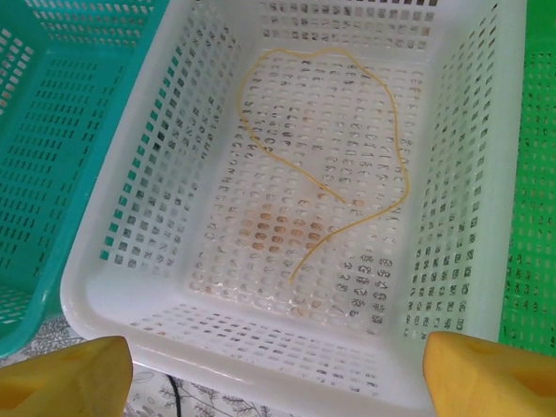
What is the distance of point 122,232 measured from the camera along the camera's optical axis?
272 mm

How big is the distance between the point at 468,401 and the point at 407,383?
16.4 centimetres

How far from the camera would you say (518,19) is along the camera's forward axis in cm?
24.5

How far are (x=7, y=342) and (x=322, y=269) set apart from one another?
0.232 metres

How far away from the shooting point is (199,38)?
1.041ft

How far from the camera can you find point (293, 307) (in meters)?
0.308

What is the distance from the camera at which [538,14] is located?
0.322 metres

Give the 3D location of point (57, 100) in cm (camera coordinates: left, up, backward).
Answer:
(25.9, 12.7, -42.4)

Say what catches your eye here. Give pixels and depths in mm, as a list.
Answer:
- white basket (458,222): 242 mm

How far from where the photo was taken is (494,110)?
23.4cm

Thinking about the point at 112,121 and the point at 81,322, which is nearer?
the point at 81,322

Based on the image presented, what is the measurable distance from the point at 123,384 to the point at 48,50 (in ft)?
1.624

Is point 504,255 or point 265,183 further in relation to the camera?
point 265,183

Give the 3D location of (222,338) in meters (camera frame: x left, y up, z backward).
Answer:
(0.038, -0.088, -0.246)

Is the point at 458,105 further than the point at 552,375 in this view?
Yes

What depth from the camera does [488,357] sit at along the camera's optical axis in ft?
0.245

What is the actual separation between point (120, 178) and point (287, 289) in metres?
0.161

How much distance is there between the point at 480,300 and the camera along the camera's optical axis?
197mm
